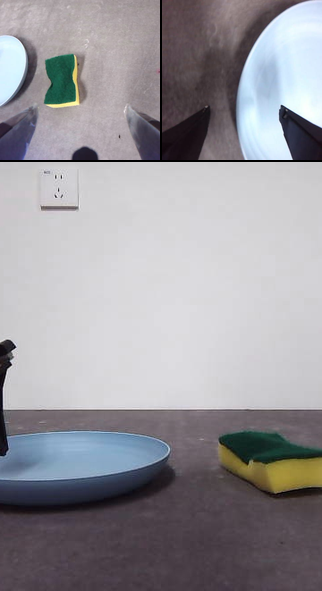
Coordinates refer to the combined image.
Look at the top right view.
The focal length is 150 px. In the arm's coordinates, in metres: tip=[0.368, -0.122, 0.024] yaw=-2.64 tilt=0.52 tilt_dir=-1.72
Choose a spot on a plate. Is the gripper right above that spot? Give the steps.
Plate: at (295, 76)
Spot straight below the gripper: (242, 109)
Gap right in the picture: about 0.060 m
Gap up in the picture: about 0.032 m
Picture right, in the arm's axes = (cos(yaw), sin(yaw)) = (cos(-2.64), sin(-2.64)) = (-0.877, -0.481)
Picture up, in the arm's axes = (-sin(yaw), cos(yaw)) = (0.481, -0.877)
Move = gap right * picture right + gap up * picture up = 0.060 * (-0.877, -0.481) + 0.032 * (0.481, -0.877) = (-0.037, -0.057) m
New position = tip + move = (0.368, -0.122) + (-0.037, -0.057) = (0.331, -0.179) m
Distance to move = sqrt((-0.037)^2 + (-0.057)^2) = 0.068 m
Lined up (within 0.02 m)? 0.068 >= 0.02, so no
